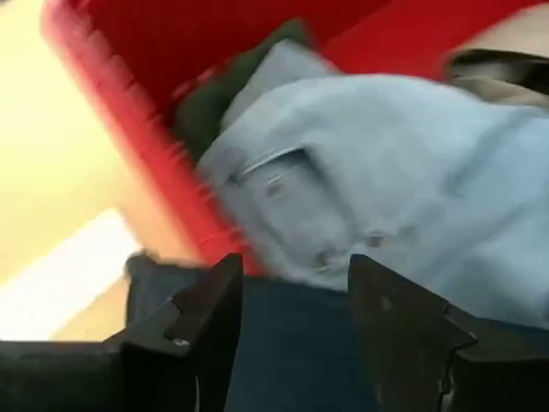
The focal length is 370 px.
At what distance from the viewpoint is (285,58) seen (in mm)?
371

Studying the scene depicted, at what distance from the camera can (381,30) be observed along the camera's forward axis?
17.86 inches

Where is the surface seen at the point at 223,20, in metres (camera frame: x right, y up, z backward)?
(-0.048, 0.174, -0.345)

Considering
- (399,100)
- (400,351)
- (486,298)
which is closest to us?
(400,351)

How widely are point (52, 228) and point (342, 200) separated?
0.325 meters

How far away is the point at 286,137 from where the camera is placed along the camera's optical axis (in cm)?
27.6

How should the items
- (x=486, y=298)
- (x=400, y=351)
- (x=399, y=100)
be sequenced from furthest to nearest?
(x=399, y=100) > (x=486, y=298) > (x=400, y=351)

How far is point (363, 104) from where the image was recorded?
0.884ft

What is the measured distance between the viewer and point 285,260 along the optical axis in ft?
0.896

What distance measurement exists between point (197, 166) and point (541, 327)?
24.9 cm

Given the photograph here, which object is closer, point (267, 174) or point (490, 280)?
point (490, 280)

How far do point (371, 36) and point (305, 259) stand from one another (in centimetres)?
31.7

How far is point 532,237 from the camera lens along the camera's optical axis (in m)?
0.196

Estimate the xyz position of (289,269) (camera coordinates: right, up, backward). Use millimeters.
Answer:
(11, -46, -270)

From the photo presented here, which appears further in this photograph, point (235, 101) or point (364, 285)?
point (235, 101)

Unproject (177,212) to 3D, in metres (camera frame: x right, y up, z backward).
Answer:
(-0.047, -0.003, -0.177)

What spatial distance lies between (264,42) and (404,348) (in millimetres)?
371

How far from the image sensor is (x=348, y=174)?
0.848 ft

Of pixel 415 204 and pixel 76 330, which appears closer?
pixel 415 204

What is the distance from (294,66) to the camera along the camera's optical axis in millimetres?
364

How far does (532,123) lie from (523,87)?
0.346 feet

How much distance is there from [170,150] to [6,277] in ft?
1.027

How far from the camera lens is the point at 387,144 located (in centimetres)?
25.3
